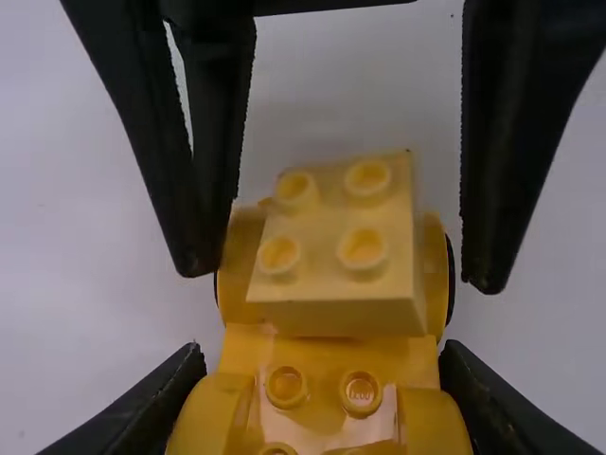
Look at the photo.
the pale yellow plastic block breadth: 0.032 m
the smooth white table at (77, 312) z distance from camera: 0.124 m
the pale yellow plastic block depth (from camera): 0.075 m
